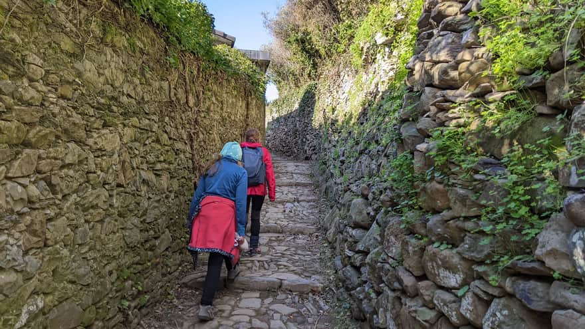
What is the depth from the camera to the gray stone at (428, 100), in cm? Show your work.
Edges: (435, 88), (422, 111)
Actual size across the view ≈ 22.5 cm
Apparent size = sqrt((435 - 422)^2 + (111 - 88)^2) = 26 px
Focal length ≈ 320 px
Depth = focal length * actual size / apparent size = 320 * 22.5 / 26 = 276.9 cm
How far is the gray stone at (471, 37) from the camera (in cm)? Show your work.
Edges: (474, 26), (474, 47)
Actual size across the view ≈ 15.0 cm
Apparent size = 47 - 26 = 21 px
Depth = focal length * actual size / apparent size = 320 * 15.0 / 21 = 228.6 cm
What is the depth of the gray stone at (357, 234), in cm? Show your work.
Edges: (346, 230), (367, 231)
Actual size across the view ≈ 25.2 cm
Apparent size = sqrt((367 - 346)^2 + (231 - 230)^2) = 21 px
Depth = focal length * actual size / apparent size = 320 * 25.2 / 21 = 384.0 cm
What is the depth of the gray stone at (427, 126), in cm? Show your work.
Edges: (417, 121), (431, 134)
Actual size across the view ≈ 14.7 cm
Apparent size = sqrt((431 - 417)^2 + (134 - 121)^2) = 19 px
Depth = focal length * actual size / apparent size = 320 * 14.7 / 19 = 247.6 cm
